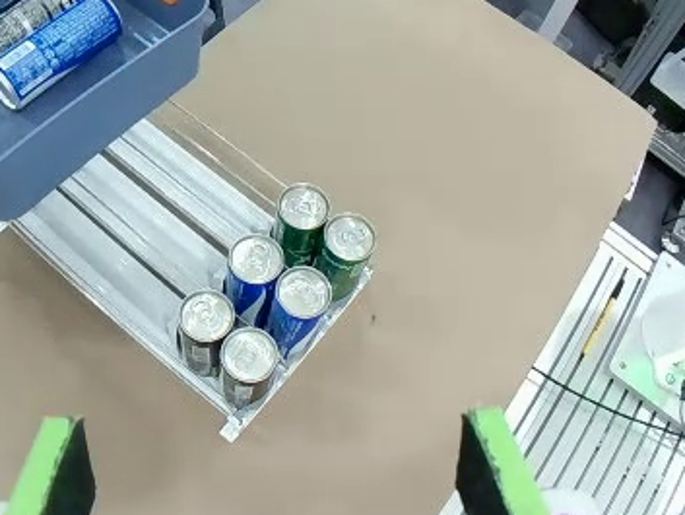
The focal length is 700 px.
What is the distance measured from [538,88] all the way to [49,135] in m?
0.741

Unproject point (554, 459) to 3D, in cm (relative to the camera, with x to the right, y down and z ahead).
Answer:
(29.3, 27.8, 90.6)

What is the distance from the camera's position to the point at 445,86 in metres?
0.969

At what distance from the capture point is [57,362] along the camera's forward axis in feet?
2.298

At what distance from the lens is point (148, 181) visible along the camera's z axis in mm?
806

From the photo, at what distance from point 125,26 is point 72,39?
7.2 centimetres

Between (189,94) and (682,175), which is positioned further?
(682,175)

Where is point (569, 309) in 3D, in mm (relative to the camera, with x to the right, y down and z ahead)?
(340, 81, 1008)

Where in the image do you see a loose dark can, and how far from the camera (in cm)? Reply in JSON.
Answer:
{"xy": [12, 22], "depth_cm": 57.3}

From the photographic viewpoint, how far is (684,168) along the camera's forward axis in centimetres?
208.9

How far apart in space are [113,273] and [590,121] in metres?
0.717

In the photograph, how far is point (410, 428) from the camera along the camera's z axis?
750 millimetres

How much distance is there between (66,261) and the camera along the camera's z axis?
74.3 cm

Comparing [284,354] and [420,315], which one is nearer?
[284,354]

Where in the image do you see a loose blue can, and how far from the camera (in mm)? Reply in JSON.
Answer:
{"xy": [53, 47], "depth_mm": 572}

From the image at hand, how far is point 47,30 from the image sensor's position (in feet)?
1.885

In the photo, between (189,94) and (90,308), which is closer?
(90,308)

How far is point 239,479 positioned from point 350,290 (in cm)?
23.1

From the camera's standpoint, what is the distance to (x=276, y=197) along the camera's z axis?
837 mm
